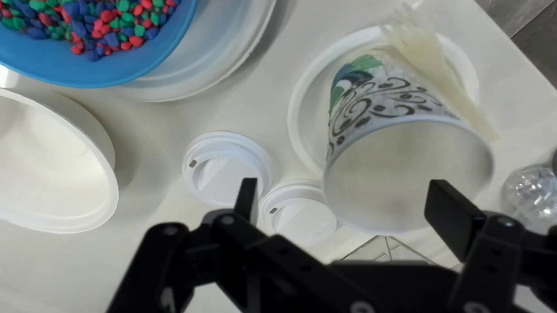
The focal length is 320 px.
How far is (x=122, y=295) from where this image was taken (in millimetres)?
81

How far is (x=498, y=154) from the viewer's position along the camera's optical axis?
0.296m

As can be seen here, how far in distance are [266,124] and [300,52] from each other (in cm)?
7.2

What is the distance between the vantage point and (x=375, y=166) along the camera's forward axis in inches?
6.79

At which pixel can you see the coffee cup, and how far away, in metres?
(404,143), 0.161 metres

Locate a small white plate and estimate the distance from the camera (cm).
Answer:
(295, 108), 26.9 cm

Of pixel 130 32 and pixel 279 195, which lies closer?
pixel 130 32

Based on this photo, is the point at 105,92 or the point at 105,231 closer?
the point at 105,92

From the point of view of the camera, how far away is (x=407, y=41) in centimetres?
22.6

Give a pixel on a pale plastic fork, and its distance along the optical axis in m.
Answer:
[457,93], 0.238 m

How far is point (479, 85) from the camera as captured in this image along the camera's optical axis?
25.6cm

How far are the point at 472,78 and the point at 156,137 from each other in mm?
274

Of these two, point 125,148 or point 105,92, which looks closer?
point 105,92

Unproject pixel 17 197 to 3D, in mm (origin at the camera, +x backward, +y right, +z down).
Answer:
(-308, -254, 38)

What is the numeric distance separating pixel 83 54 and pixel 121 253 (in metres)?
0.299

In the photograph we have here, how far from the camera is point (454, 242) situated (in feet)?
0.445

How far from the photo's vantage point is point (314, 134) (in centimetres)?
29.0

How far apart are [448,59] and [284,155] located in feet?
0.515

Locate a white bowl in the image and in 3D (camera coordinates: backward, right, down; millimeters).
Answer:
(95, 126), at (-272, -157, -27)

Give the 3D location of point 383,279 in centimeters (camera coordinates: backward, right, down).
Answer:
(-8.9, 2.9, 3.4)

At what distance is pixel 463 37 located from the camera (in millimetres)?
235
